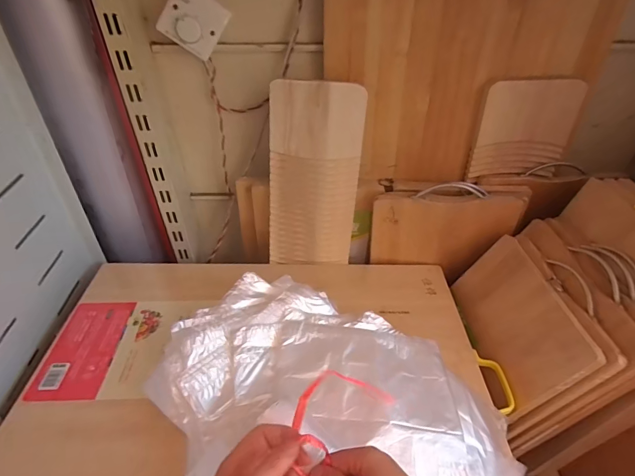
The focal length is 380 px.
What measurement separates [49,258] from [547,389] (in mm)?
806

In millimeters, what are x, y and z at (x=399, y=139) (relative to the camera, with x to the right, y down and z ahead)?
(154, -184, 715)

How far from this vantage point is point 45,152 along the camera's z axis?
636 millimetres

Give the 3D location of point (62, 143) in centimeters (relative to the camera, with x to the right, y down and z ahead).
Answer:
(-44.6, -16.5, 67.0)

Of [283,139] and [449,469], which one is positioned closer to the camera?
[449,469]

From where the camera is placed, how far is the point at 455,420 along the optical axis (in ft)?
1.55

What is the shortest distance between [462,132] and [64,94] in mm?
698

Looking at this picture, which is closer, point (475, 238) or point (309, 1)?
point (309, 1)

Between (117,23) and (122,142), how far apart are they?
0.20 meters

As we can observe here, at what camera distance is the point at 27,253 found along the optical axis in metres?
0.61

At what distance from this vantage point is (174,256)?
0.84 metres

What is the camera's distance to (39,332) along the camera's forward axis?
0.64m

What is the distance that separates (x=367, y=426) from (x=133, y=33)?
64.2 centimetres

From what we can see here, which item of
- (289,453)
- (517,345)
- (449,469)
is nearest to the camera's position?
(289,453)

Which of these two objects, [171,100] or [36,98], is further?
[171,100]

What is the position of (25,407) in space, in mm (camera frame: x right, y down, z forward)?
(-394, 229, 518)

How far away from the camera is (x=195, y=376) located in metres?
0.48

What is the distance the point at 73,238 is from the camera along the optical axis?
72.4 cm

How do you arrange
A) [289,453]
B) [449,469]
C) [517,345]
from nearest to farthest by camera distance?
1. [289,453]
2. [449,469]
3. [517,345]

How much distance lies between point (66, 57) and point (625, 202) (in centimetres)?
89.6

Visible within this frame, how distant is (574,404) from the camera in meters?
0.52

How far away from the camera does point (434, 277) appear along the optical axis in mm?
726

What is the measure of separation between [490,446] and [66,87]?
829mm
